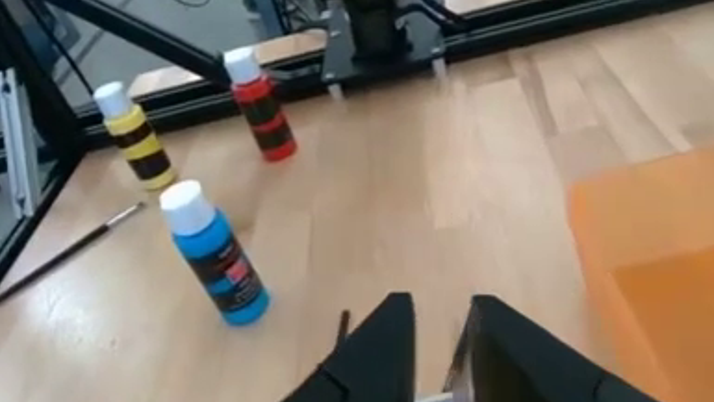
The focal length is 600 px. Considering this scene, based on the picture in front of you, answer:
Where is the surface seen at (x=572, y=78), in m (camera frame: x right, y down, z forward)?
(0.191, -0.108, 0.525)

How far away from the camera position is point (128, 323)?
1.428 ft

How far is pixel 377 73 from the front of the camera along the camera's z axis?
0.596 m

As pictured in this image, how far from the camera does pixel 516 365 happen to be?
0.075 metres

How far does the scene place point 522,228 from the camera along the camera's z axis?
396mm

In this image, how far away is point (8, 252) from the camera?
558 millimetres

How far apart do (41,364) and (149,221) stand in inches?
5.89

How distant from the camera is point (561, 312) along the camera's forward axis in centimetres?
33.4

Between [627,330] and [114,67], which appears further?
[114,67]

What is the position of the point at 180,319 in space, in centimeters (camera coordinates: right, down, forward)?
(-12.2, 8.2, 42.2)

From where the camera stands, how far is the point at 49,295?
0.491 meters

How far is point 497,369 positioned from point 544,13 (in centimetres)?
58.8

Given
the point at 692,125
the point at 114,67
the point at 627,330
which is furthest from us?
the point at 114,67

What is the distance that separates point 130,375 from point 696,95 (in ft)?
1.506

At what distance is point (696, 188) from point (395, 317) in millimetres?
288

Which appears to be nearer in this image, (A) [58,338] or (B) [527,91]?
(A) [58,338]

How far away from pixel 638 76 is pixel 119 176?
49.8cm

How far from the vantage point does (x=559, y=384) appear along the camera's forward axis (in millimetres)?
69

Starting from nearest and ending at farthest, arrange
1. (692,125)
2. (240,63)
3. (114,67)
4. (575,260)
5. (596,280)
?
(596,280)
(575,260)
(692,125)
(240,63)
(114,67)

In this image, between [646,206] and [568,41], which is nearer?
[646,206]

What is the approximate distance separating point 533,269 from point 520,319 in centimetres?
28.8

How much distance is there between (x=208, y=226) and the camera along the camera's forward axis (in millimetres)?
360

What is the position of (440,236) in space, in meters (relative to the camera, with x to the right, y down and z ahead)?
(0.058, 0.024, 0.414)
